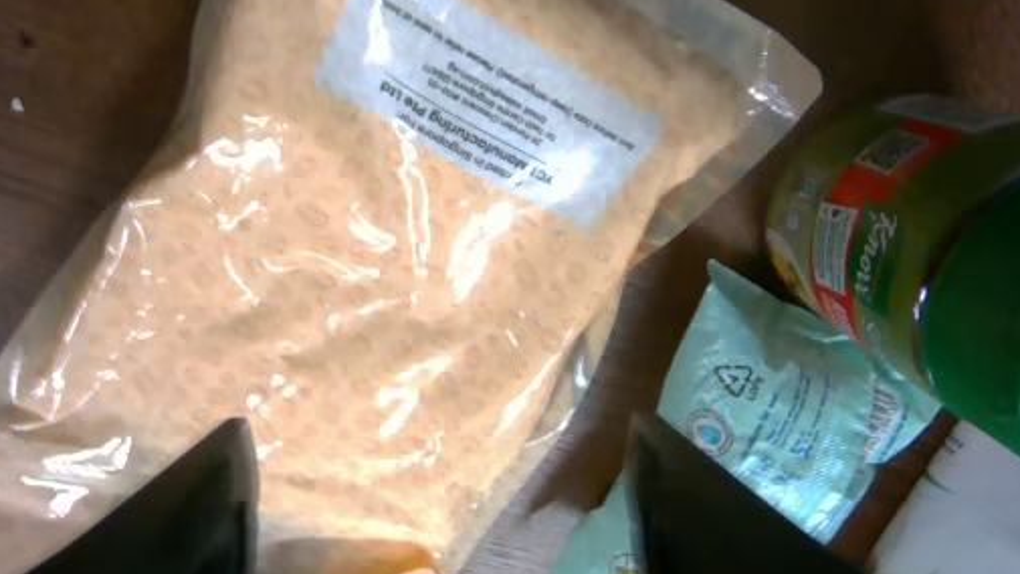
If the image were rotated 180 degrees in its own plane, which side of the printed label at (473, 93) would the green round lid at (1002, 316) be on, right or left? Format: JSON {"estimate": "left"}
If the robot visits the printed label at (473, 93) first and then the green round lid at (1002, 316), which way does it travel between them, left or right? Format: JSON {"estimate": "right"}
